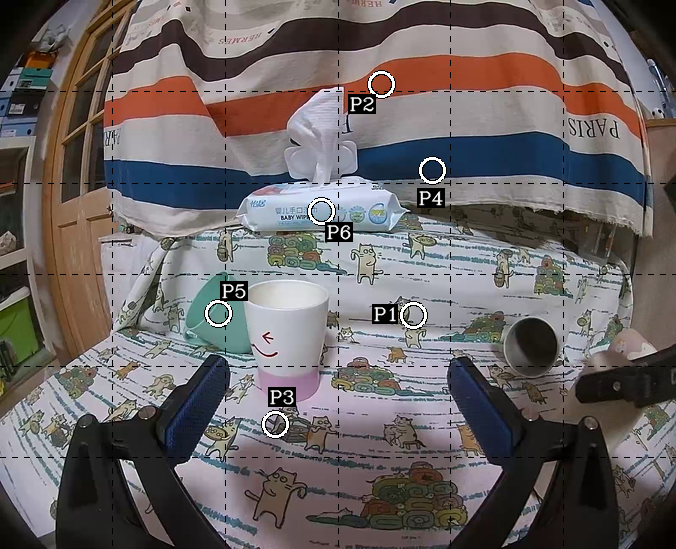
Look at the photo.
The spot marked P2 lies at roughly 30 centimetres from the camera.
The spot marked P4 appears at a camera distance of 35 centimetres.
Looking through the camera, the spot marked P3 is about 20 centimetres away.
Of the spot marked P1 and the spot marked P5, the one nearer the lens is the spot marked P5.
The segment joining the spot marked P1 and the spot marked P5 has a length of 25 centimetres.
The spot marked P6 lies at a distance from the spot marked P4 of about 19 centimetres.
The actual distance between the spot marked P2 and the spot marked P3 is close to 45 centimetres.
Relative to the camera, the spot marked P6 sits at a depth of 31 centimetres.
